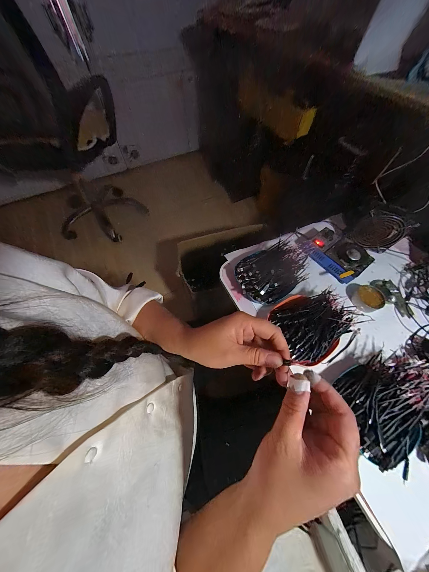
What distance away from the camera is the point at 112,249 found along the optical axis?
131.3 cm

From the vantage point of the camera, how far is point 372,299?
17.36 inches

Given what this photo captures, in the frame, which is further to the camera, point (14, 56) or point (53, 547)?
point (14, 56)

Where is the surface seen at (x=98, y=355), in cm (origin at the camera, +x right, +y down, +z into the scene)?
(-12.7, 7.7, 20.1)

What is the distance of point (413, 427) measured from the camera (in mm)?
307

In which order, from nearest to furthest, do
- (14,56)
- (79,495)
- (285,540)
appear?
(79,495), (14,56), (285,540)

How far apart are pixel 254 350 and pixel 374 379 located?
0.968 feet

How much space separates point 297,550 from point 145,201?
1577mm

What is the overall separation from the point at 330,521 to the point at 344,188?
943mm

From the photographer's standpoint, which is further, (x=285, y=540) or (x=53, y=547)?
(x=285, y=540)

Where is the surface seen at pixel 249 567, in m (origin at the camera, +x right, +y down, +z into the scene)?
(0.030, 0.243, 0.159)

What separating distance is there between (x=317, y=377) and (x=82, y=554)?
0.768 feet

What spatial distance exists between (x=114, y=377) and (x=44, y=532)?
107 millimetres

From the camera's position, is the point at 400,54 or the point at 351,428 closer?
the point at 351,428

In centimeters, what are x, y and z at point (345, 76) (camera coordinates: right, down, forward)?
(36.4, -58.4, 51.1)

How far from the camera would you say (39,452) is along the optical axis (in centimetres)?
14.3

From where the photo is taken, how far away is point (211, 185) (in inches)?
42.23

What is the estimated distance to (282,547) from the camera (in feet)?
1.598

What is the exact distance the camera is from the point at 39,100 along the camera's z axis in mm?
525

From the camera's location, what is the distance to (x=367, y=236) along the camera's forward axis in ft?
1.672

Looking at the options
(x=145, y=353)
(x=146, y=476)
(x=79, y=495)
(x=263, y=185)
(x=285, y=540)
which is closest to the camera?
(x=79, y=495)

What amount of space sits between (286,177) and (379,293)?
77.7 cm

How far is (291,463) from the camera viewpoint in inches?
5.95
